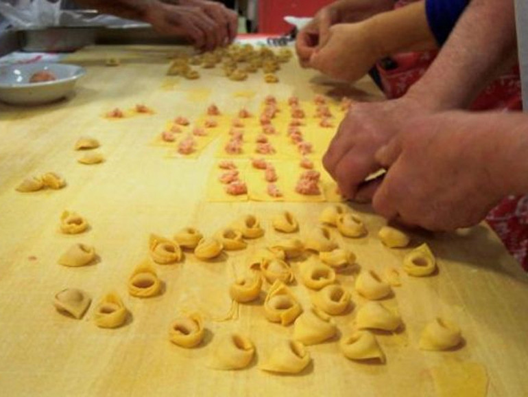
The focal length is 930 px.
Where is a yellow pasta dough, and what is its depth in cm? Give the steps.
Location: (287, 358)
Opposite edges: (258, 367), (309, 353)
Apparent span = sqrt((309 - 258)^2 + (367 - 353)^2) = 53 px
Physical span ≈ 3.2 cm
Depth = focal length * physical span / apparent span = 930 * 3.2 / 53 = 56.2 cm
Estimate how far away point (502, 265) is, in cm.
68.1
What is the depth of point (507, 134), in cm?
57.2
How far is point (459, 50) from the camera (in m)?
0.77
